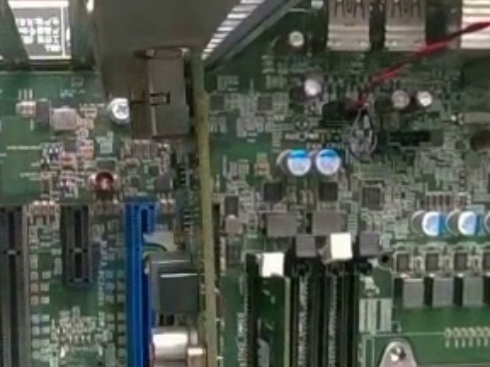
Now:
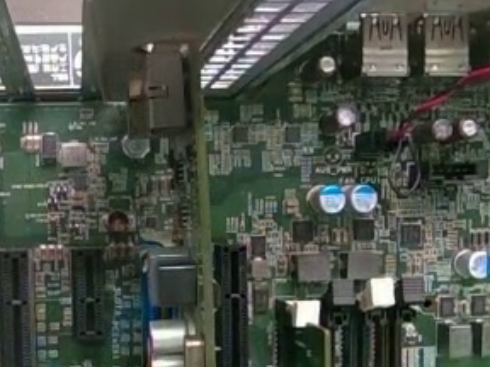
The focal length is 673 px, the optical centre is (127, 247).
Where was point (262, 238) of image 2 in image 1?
[235, 198]
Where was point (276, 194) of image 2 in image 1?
[249, 158]
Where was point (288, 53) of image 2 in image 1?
[253, 28]
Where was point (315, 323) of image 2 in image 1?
[280, 273]
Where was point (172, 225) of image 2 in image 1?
[154, 184]
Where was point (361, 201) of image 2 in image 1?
[325, 164]
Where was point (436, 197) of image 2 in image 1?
[395, 162]
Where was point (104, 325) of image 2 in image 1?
[91, 274]
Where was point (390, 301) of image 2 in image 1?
[348, 254]
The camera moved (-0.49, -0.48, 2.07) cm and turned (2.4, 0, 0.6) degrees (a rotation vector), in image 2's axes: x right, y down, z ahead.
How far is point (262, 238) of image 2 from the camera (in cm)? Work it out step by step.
Match in image 1: (235, 198)
Lens distortion: small
Corrected for the turn = (235, 198) rotated by (-2.4, 0, -0.6) degrees = (234, 225)
Shift in x = 234 - 262 = -28 px
Pixels from centre = 234 - 127 = 107 px
Depth = (focal length · move right - pixels from centre · move ahead) / shift = (673 · (-0.49) - 107 · 2.07) / (-28) = (-329.77 - 221.49) / (-28) = -551.26 / (-28) = 19.7 cm
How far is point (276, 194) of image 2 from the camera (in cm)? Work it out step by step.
Match in image 1: (249, 158)
Lens distortion: small
Corrected for the turn = (249, 158) rotated by (-2.4, 0, -0.6) degrees = (248, 185)
Shift in x = 248 - 276 = -28 px
Pixels from centre = 248 - 127 = 121 px
Depth = (focal length · move right - pixels from centre · move ahead) / shift = (673 · (-0.49) - 121 · 2.07) / (-28) = (-329.77 - 250.47) / (-28) = -580.24 / (-28) = 20.7 cm
